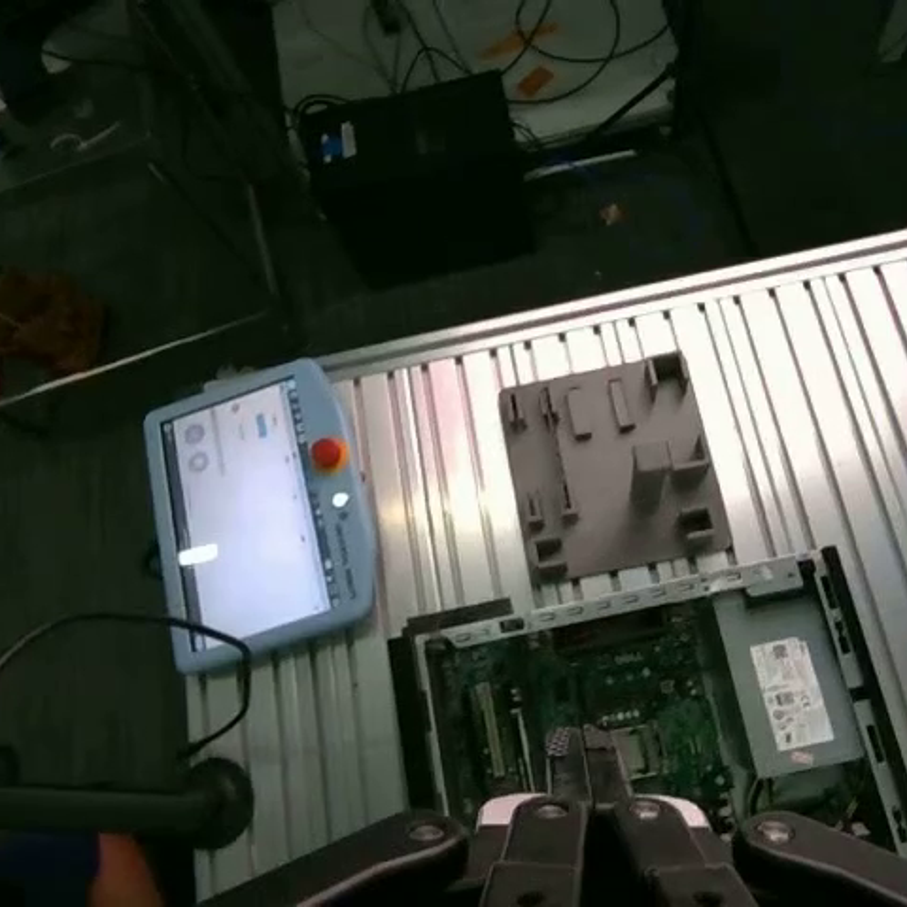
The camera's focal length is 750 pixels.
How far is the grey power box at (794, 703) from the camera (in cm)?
54.5
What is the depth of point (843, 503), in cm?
75.9
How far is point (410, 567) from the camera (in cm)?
78.2
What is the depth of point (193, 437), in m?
0.826
